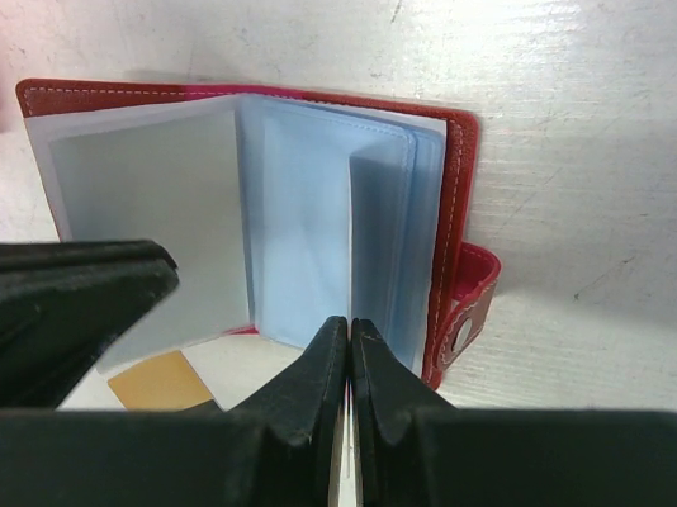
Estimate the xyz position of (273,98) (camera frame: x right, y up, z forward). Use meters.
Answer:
(-0.022, 0.052, 0.170)

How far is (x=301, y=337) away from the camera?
0.20m

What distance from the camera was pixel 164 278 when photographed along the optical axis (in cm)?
15.6

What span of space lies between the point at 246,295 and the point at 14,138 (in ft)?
0.49

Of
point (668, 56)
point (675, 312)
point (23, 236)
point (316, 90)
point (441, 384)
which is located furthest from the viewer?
point (23, 236)

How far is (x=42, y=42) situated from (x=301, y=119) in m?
0.13

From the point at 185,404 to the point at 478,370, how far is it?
0.574 ft

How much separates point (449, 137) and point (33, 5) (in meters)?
0.18

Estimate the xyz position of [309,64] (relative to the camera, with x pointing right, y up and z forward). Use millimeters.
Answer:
(-9, 60, 161)

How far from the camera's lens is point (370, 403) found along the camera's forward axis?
0.08 m

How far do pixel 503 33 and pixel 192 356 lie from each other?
0.21 m

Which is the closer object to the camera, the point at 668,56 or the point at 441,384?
the point at 668,56

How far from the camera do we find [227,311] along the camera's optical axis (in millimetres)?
206

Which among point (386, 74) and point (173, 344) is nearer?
point (386, 74)

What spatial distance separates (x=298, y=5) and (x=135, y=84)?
0.242 ft

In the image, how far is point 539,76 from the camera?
13.0 cm

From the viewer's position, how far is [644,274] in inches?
5.40

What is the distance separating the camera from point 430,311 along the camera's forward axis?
0.544 feet

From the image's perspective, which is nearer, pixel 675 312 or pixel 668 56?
pixel 668 56

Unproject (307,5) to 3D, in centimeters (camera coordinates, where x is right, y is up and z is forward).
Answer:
(-0.9, 7.5, 15.3)

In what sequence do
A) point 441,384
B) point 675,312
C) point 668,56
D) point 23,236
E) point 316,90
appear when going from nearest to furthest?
point 668,56 → point 675,312 → point 316,90 → point 441,384 → point 23,236

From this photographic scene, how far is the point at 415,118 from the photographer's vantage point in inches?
5.84

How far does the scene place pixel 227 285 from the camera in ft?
0.66
